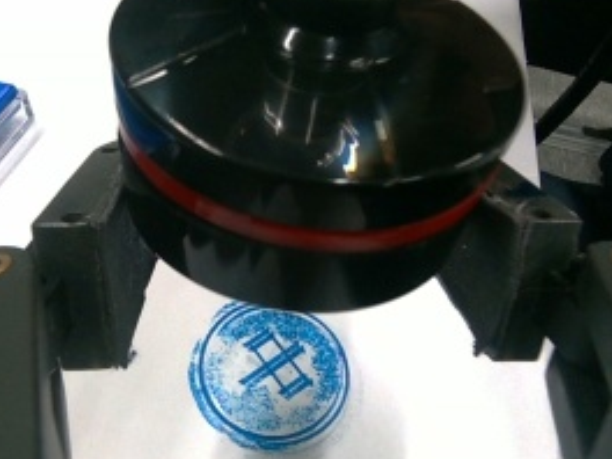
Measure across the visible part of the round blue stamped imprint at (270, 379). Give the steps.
Actual size: about 4.2 cm
Endpoints: (192, 366), (347, 392)
Apparent size = sqrt((347 - 192)^2 + (392 - 366)^2) = 157 px
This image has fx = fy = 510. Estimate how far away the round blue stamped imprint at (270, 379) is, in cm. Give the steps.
Distance = focal length * actual size / apparent size = 510 * 4.2 / 157 = 13.6 cm
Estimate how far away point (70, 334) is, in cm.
7.3
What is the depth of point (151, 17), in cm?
6.4
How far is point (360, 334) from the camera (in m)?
0.145
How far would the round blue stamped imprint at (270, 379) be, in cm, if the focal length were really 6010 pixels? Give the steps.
Distance = focal length * actual size / apparent size = 6010 * 4.2 / 157 = 160.8 cm
